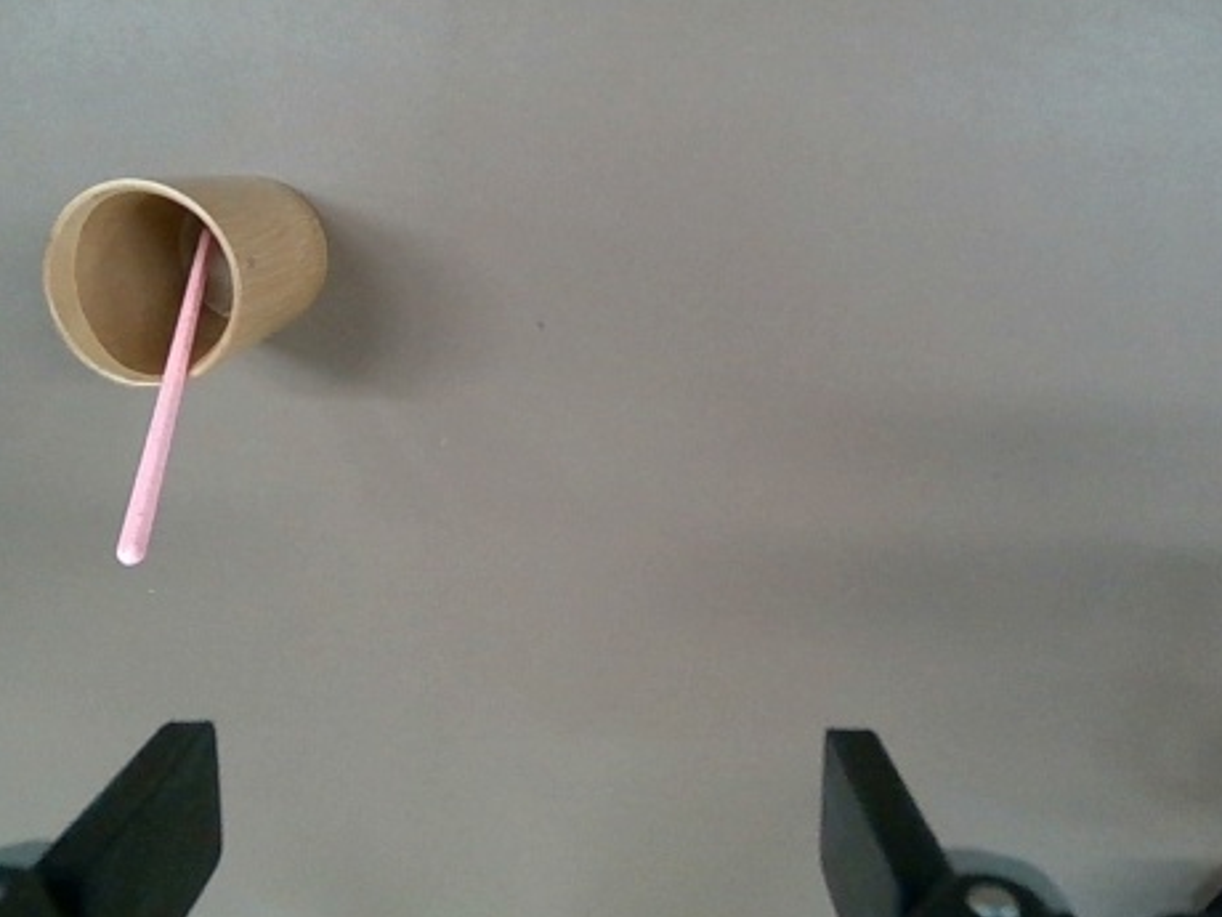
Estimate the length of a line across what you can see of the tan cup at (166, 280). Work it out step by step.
Real size ~ 12.5 cm
Endpoints: (46, 284), (322, 277)
Apparent size = sqrt((322 - 46)**2 + (284 - 277)**2) = 276 px
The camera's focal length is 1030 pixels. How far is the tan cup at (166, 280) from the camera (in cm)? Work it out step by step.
Depth = focal length * real size / apparent size = 1030 * 12.5 / 276 = 46.6 cm
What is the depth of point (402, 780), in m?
0.590
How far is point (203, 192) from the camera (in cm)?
42.2
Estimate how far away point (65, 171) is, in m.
0.516
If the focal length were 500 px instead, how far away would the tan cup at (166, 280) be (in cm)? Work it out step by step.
Depth = focal length * real size / apparent size = 500 * 12.5 / 276 = 22.6 cm
